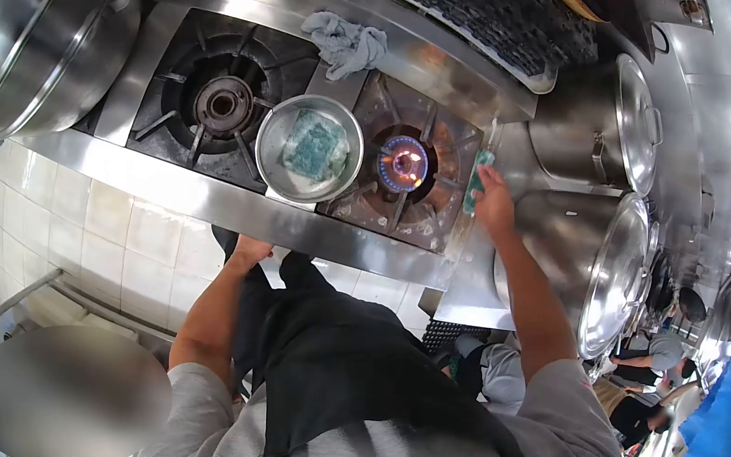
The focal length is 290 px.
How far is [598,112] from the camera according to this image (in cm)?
42.8

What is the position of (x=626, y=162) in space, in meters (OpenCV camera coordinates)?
(0.549, -0.133, 0.399)

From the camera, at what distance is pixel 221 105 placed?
1.570ft

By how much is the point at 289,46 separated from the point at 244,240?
1.322ft

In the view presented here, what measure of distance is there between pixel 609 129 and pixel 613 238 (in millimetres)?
235

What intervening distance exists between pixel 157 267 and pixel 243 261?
37.06 inches

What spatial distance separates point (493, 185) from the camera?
21.51 inches

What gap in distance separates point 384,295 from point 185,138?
1.22m

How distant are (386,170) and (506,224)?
274 mm

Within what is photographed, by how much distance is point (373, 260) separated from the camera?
0.58 meters

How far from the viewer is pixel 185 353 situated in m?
0.30

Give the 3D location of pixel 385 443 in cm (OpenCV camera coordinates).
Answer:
(1.7, 17.7, 18.7)

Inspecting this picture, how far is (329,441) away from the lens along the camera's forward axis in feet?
0.61

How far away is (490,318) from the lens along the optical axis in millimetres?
749

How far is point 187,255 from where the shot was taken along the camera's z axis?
1121 millimetres

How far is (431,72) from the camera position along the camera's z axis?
1.734ft

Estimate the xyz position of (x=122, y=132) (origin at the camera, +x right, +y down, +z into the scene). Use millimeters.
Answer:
(-459, -178, 371)
